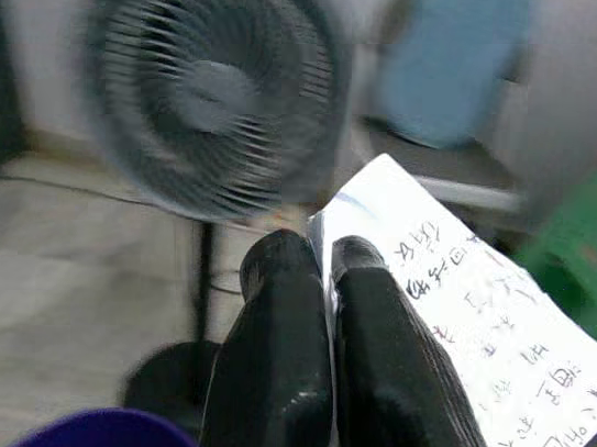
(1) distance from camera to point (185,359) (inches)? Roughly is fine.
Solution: About 36 in.
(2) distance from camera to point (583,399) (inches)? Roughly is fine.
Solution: About 4 in.
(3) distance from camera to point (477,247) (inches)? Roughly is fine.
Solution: About 5 in.
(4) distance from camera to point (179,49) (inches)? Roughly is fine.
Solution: About 16 in.
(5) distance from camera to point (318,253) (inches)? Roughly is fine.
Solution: About 4 in.
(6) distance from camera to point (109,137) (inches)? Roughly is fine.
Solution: About 17 in.
